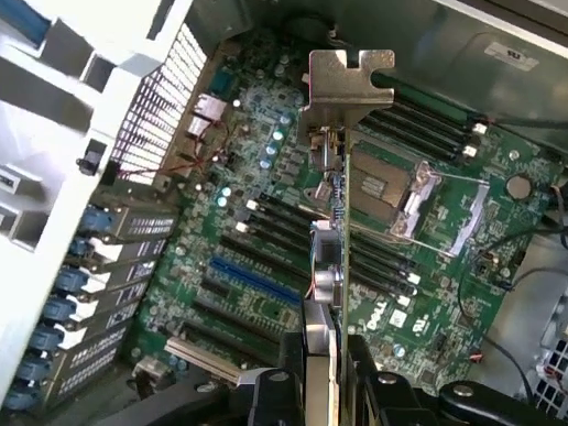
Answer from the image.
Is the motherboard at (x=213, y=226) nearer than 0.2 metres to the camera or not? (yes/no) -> No
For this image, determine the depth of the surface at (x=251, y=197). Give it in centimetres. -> 37.9 centimetres, roughly.
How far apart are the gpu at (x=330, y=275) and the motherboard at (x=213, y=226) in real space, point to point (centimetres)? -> About 24.4 centimetres.
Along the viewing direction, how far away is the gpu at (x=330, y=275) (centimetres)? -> Maybe 15.3 centimetres.
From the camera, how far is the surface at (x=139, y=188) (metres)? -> The depth is 0.328 metres.
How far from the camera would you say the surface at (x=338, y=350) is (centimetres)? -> That's 13.9 centimetres.
